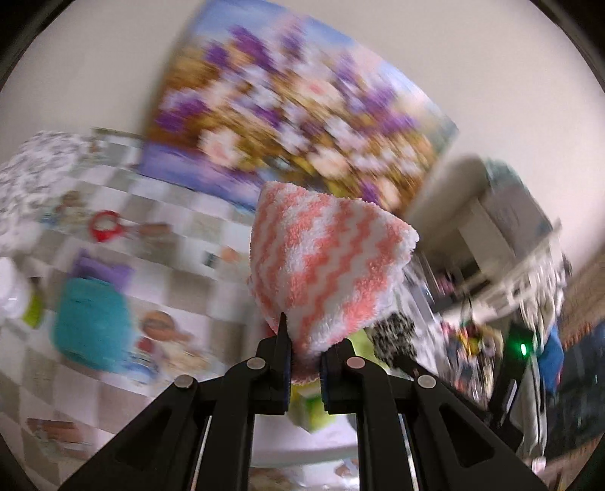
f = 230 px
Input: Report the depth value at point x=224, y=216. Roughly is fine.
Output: Roughly 41 centimeters from the viewpoint.
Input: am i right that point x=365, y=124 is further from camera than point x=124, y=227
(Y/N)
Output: Y
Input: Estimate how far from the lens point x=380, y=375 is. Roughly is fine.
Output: 7 centimeters, roughly.
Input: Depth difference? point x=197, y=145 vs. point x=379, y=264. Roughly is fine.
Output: Point x=197, y=145 sits 26 centimeters further back.
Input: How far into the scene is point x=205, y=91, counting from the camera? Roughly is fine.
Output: 29 centimeters or so.
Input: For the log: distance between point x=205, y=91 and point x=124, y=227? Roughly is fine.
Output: About 26 centimeters, straight-line.
